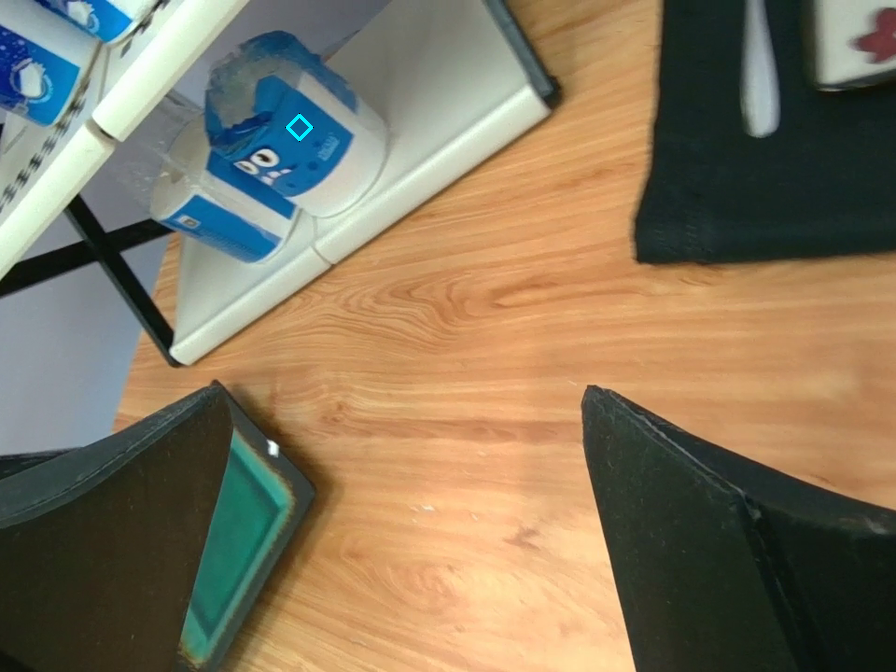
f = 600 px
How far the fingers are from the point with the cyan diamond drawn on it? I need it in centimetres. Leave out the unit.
36.7

